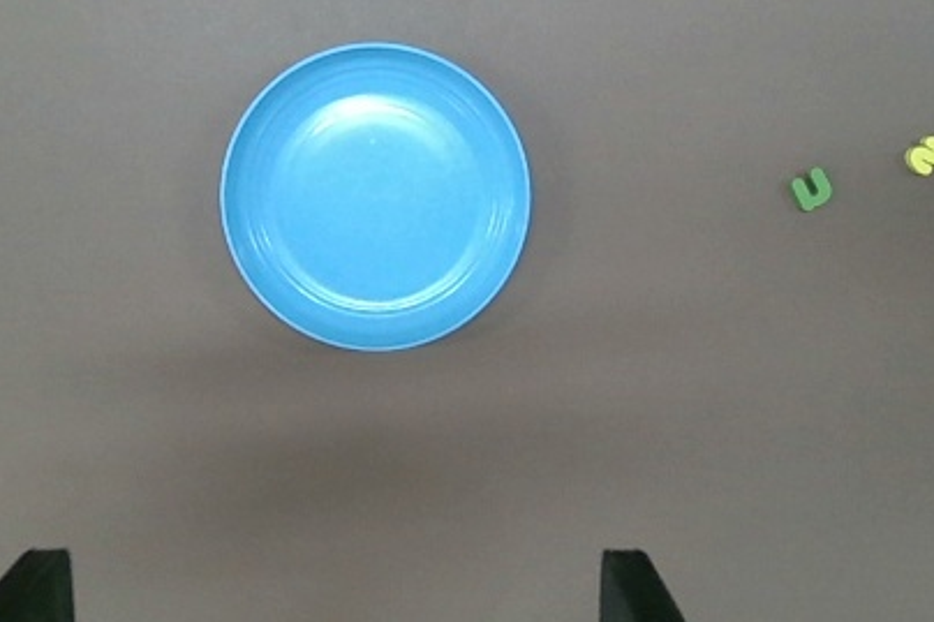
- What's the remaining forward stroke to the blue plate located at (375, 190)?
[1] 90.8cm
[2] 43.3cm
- [2]
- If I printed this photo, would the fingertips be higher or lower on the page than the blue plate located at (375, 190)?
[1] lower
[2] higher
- [1]
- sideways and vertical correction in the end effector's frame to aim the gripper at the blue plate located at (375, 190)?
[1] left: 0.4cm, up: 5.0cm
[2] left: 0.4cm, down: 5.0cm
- [1]
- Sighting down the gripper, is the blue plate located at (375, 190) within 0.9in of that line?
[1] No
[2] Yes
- [1]
